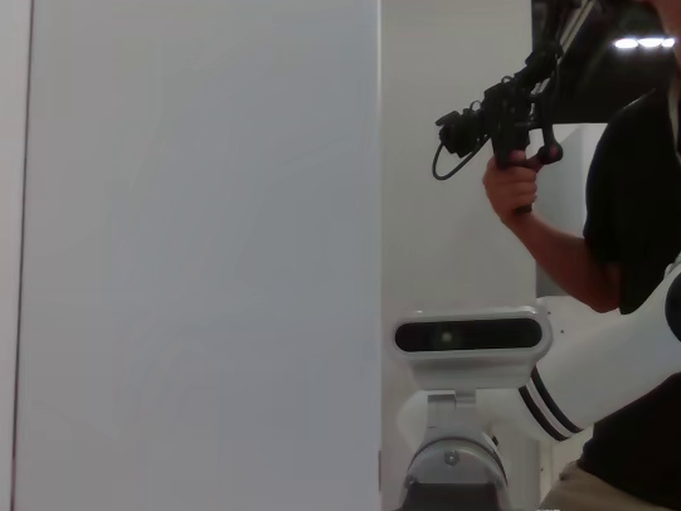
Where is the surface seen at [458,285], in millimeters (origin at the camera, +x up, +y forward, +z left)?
(-79, 2033, -314)

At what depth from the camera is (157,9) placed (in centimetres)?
89.1

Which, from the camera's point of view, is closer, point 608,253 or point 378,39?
point 378,39

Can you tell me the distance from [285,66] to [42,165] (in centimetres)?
29.4

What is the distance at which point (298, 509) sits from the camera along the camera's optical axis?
0.793m

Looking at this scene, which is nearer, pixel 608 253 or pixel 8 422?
pixel 8 422

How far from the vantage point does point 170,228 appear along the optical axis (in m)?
0.852

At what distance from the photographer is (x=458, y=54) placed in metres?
2.130

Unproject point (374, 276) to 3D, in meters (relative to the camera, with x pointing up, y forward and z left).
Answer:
(-0.023, 0.830, -0.037)

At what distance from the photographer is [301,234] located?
2.771 ft

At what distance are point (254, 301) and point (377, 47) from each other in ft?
1.046

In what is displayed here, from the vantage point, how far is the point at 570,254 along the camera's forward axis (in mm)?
1066

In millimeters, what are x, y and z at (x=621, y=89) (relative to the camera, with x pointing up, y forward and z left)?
(855, 3987, -1448)

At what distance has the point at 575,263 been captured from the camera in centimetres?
106.8

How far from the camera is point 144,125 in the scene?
87.2 centimetres

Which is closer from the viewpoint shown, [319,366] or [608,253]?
[319,366]

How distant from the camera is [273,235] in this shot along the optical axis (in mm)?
846

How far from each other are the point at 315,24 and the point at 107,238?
336mm

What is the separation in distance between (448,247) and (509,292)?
0.198 meters

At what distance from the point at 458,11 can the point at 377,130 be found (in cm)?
142.4

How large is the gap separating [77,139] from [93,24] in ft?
0.447
